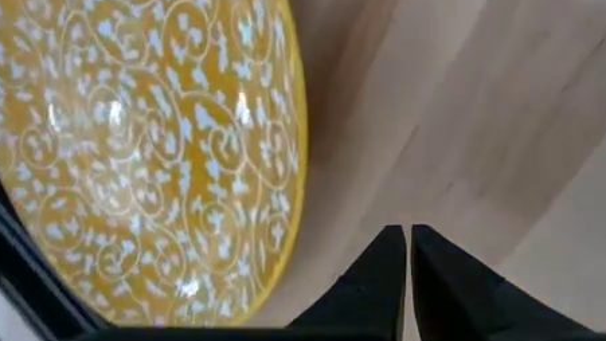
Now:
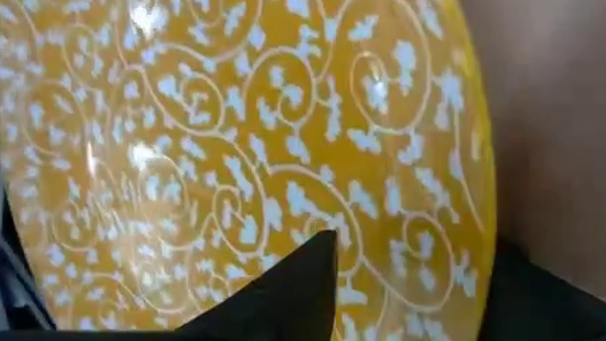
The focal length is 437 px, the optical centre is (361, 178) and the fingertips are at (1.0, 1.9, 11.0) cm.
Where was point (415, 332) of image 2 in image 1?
[275, 205]
